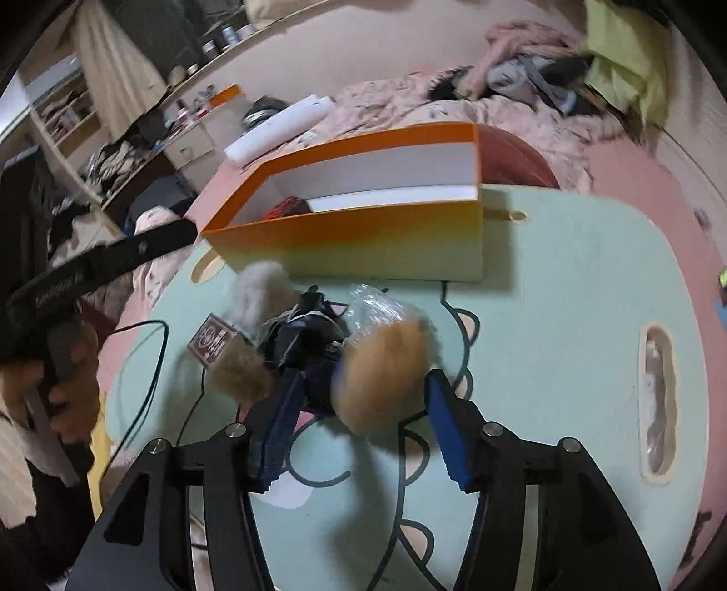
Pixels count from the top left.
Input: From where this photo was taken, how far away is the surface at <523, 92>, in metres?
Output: 0.533 m.
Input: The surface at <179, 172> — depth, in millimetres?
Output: 1272 mm.
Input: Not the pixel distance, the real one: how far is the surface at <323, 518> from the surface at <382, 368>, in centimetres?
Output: 9.0 cm.
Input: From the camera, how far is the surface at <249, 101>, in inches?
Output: 46.0 in.
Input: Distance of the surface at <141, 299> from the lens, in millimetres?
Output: 417 mm.
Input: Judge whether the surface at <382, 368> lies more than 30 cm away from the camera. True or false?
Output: False.
